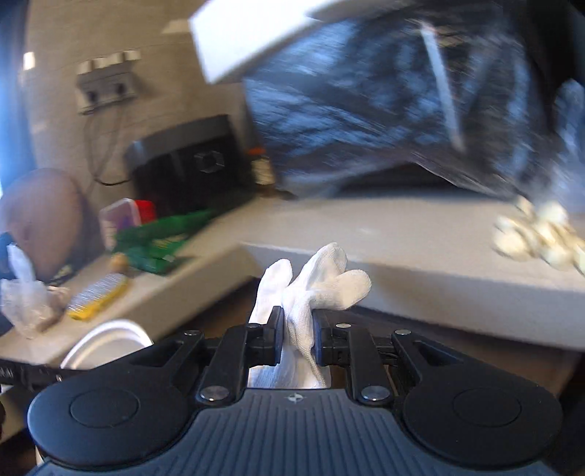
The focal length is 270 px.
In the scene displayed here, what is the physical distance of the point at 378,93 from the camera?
0.311m

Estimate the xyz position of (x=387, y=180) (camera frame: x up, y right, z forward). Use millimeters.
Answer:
(107, 140, 397)

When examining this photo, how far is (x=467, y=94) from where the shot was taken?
0.780 ft

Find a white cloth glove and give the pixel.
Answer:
(318, 281)

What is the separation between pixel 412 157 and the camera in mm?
334

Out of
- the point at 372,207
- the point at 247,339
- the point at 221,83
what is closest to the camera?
the point at 247,339

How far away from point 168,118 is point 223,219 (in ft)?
1.842

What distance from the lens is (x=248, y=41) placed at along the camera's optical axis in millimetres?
374

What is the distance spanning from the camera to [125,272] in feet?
1.226

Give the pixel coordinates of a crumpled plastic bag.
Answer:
(25,293)

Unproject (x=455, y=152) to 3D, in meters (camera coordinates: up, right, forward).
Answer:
(0.122, 0.200, 0.287)

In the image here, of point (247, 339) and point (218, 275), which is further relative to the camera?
point (218, 275)

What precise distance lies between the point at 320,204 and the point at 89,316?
37.1 cm

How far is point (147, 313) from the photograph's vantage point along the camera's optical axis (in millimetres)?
268

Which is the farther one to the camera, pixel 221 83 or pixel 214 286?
pixel 221 83

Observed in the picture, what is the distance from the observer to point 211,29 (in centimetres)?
39.7

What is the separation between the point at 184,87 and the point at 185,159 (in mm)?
512

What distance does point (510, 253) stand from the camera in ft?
0.548

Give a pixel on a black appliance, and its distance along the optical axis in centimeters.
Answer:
(186, 164), 50.6 centimeters

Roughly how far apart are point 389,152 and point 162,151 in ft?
1.404
